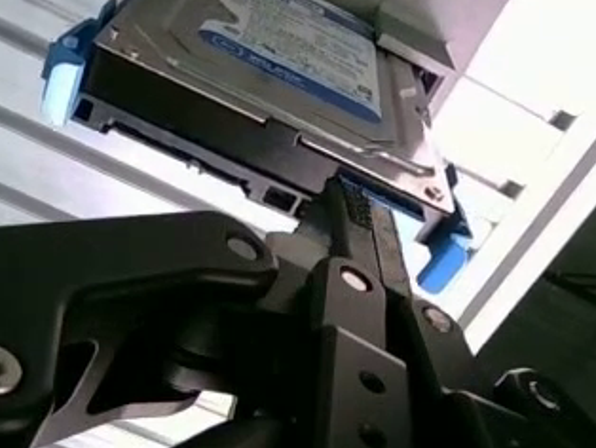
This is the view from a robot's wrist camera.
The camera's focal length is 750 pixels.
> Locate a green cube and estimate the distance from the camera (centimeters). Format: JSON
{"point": null, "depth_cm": null}
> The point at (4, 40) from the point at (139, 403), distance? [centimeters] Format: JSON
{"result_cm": 28.1}
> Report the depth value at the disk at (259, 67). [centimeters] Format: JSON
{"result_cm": 21.3}
